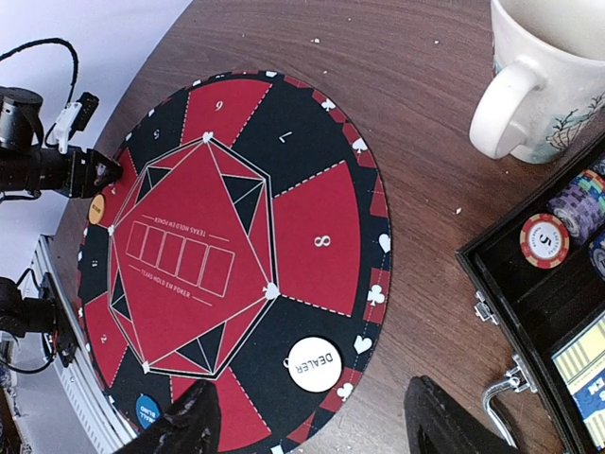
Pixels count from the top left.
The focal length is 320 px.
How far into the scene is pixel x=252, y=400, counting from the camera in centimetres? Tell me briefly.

Around 26.5 cm.

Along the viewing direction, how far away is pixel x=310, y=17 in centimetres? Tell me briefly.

34.9 cm, roughly.

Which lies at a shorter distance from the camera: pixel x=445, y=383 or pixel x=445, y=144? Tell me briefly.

Pixel x=445, y=383, it seems.

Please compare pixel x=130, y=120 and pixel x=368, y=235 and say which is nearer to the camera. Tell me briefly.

Pixel x=368, y=235, I think.

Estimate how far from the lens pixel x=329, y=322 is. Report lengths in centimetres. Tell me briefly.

Looks like 25.4 cm.

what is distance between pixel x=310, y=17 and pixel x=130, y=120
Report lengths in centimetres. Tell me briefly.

About 33.2 cm.

